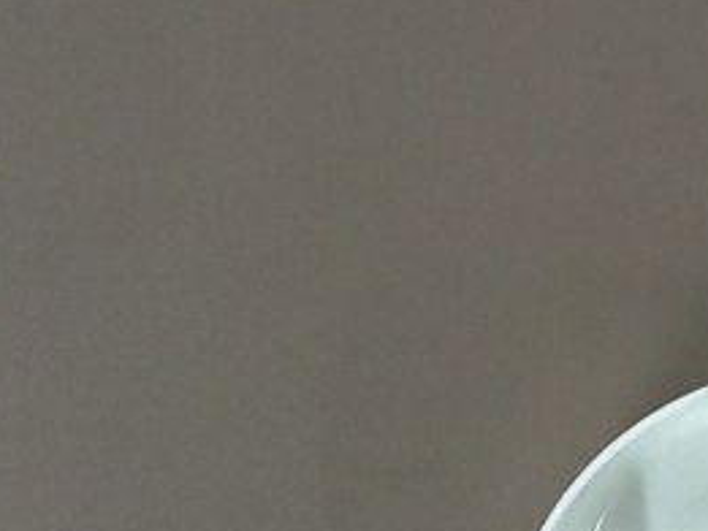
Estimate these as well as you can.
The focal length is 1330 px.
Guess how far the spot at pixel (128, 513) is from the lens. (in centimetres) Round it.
33 cm.
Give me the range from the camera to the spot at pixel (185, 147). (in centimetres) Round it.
32 cm.
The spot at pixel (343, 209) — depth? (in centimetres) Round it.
31 cm.
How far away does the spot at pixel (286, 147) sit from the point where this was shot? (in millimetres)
317 mm.
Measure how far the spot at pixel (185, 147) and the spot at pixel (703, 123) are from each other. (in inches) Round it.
5 in.
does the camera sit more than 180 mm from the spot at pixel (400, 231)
Yes.
